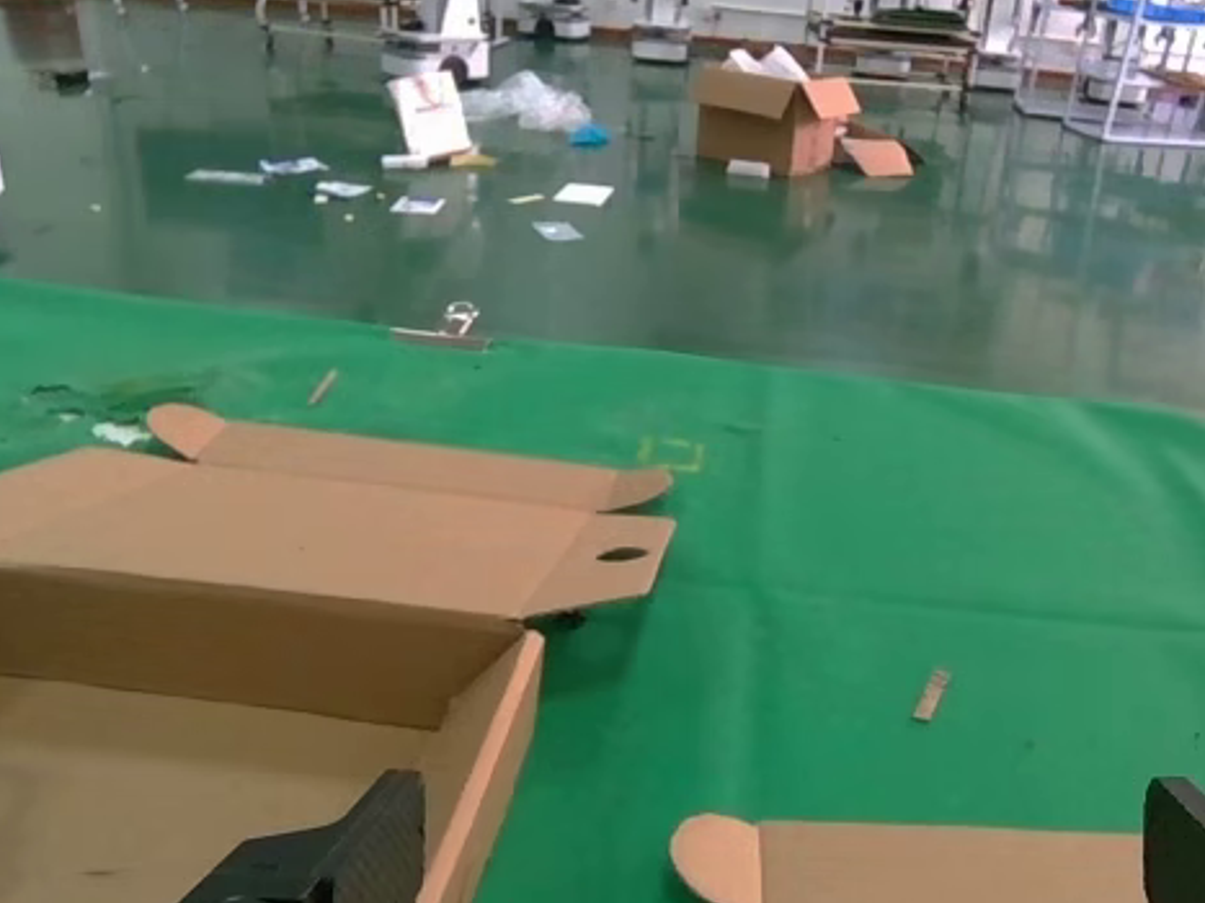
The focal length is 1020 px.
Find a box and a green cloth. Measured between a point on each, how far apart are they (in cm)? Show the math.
Box: pixel (762, 117), depth ≈ 408.5 cm
Green cloth: pixel (1146, 592), depth ≈ 52.6 cm
Offset across the image ≈ 113.1 cm
Depth offset = 408.5 - 52.6 = 355.9 cm
Total distance = √(offset across the image² + depth offset²) = √(113.1² + 355.9²) = 373.4 cm
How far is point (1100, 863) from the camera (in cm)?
36.5
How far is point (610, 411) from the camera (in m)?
0.665
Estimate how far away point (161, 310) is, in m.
0.745
